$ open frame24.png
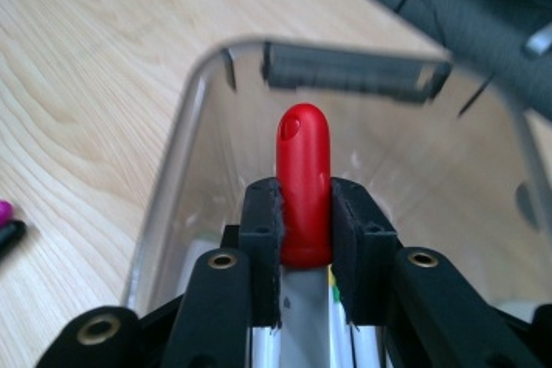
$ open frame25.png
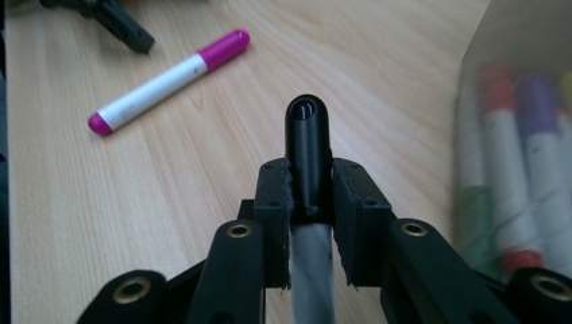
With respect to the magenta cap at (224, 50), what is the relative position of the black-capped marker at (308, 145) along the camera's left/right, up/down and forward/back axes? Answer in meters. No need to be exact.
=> Right 0.06 m, down 0.08 m, back 0.12 m.
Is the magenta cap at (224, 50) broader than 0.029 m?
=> No.
